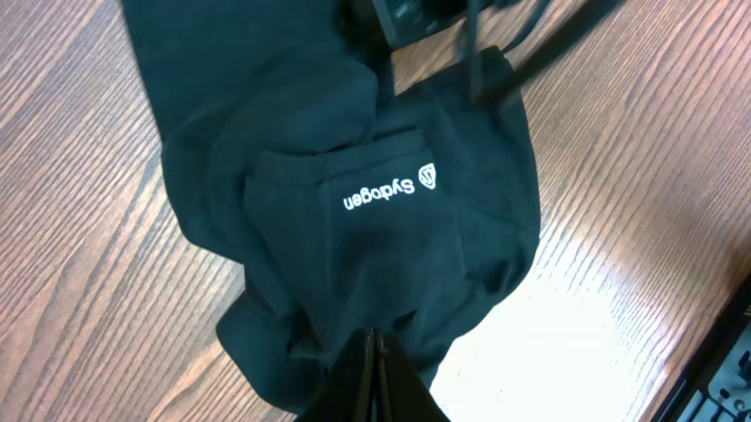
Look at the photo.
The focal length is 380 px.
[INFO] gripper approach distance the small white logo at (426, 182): 19 centimeters
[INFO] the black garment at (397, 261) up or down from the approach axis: Down
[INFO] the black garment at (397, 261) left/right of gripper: Right
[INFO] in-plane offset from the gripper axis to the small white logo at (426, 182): Right by 4 centimeters / down by 3 centimeters
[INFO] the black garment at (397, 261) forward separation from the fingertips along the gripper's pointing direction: 15 centimeters
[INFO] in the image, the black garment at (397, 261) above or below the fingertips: Above
